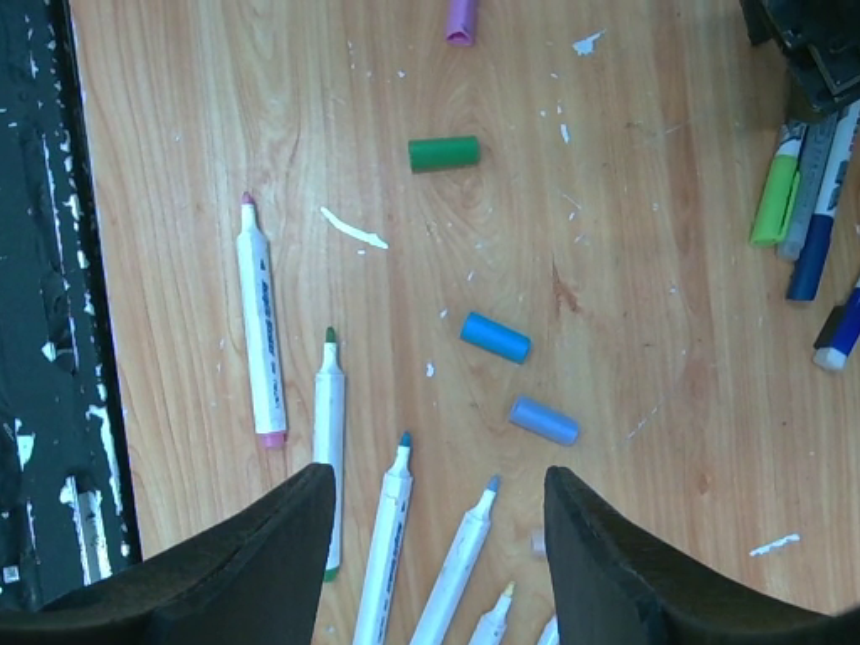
[request] how far r the fingers from the blue cap at (487, 335)
Answer in inches. Roughly is fine. Answer in JSON.
[reply] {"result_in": 6}
[request] How far does the arm still need to advance before the fingertips are even with the pink cap at (467, 29) (inches)? Roughly is fine. Answer in JSON.
[reply] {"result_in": 9}
